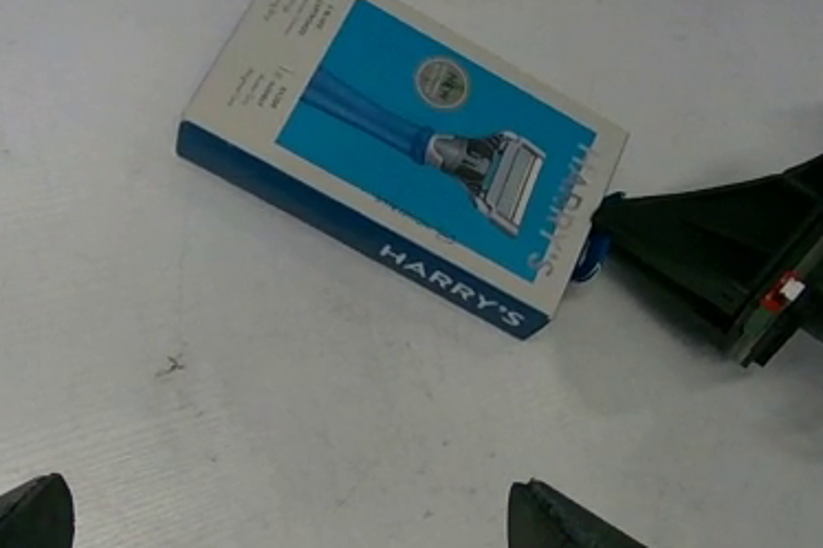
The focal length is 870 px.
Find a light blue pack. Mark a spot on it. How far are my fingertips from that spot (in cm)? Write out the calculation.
Where the fingertips would meet: pixel (292, 494), depth ≈ 14.9 cm
Light blue pack: pixel (342, 108), depth ≈ 39.1 cm
Ahead = object depth − fingertip depth = 39.1 − 14.9 = 24.2 cm
Right of the fingertips ≈ 1.4 cm
Down from the fingertips ≈ -14.6 cm
Total distance = √(ahead² + right² + down²) = √(24.2² + 1.4² + (-14.6)²) = 28.3 cm
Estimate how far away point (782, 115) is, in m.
0.486
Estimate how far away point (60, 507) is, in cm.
14.4
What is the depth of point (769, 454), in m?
0.433
